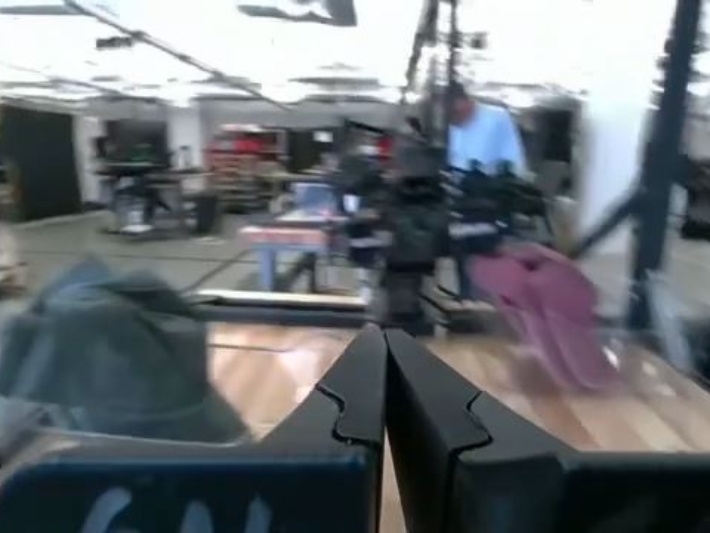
nearer the camera? the spot at [651, 338] or the spot at [570, 102]
Answer:
the spot at [651, 338]
What's the camera's distance to the spot at [658, 190]?
Answer:
72.6 cm
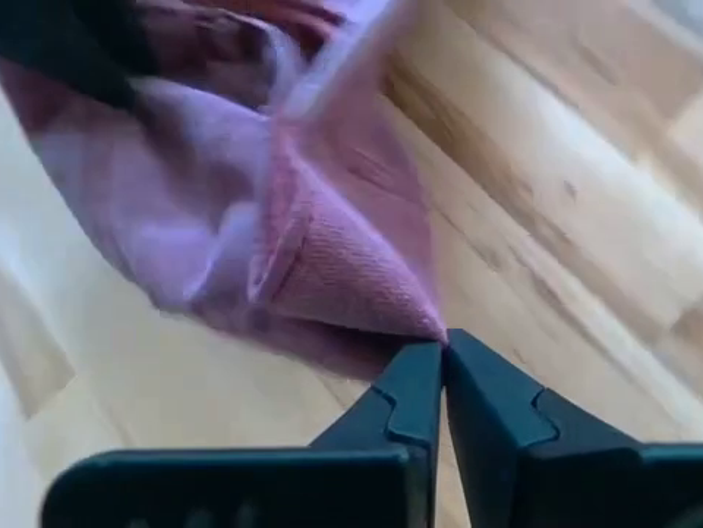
What's the camera's distance to the spot at [675, 345]?
Answer:
14.8 cm
